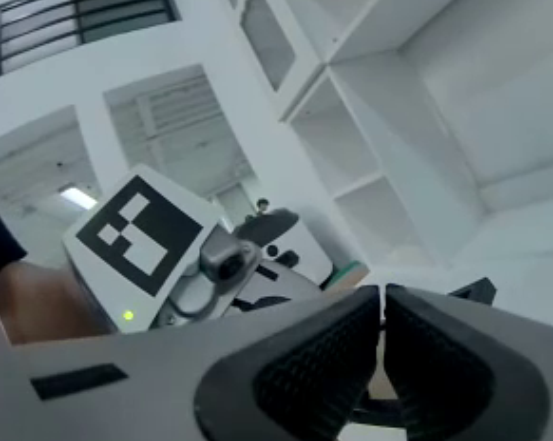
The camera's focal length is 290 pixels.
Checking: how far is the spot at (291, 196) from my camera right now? about 175.4 centimetres
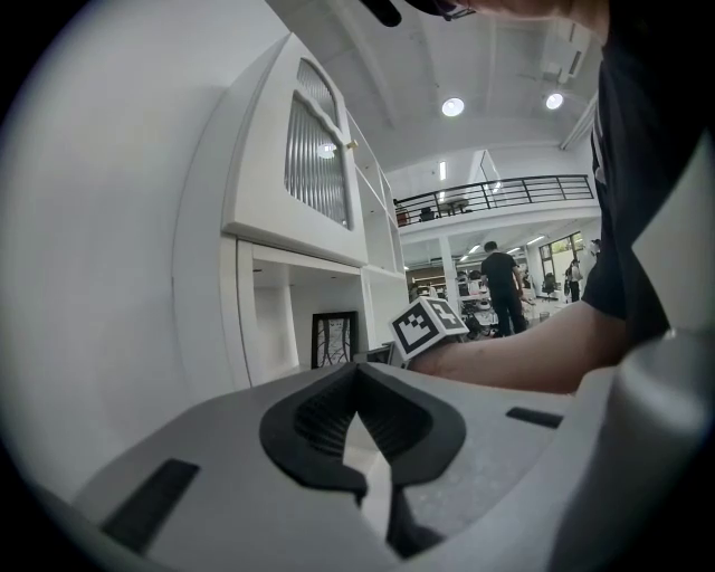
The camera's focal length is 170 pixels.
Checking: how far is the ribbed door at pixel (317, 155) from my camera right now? about 25.2 centimetres
